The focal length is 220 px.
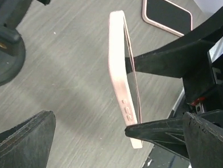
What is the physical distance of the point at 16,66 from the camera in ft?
1.131

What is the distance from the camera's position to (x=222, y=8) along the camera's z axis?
0.675 ft

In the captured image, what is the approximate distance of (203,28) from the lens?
0.219 m

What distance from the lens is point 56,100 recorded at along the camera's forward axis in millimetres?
377

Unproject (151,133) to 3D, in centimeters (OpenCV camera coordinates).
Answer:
(3.7, 4.5, 20.2)

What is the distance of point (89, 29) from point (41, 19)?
0.088 m

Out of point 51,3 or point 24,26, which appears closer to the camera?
point 24,26

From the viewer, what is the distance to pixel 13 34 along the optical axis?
0.579 ft

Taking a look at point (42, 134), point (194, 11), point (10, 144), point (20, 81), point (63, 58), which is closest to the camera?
point (10, 144)

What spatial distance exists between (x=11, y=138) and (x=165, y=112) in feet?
1.389

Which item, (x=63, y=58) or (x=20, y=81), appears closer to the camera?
(x=20, y=81)

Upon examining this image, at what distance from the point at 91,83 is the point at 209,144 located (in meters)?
0.326

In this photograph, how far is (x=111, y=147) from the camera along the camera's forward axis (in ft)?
1.342

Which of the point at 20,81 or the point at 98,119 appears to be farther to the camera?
the point at 98,119

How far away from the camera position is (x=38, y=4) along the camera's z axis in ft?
1.294

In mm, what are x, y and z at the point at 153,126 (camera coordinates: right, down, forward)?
(38, 38, 199)

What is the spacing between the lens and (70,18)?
41.9 cm

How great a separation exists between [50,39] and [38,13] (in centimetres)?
4.7

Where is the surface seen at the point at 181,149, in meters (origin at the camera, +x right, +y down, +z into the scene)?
(0.071, 0.066, 0.222)

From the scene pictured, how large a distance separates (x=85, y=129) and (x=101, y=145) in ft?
0.137

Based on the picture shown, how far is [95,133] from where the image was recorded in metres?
0.399

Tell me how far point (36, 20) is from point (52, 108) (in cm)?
15.0

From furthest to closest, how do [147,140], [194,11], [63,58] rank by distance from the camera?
[194,11] > [63,58] > [147,140]
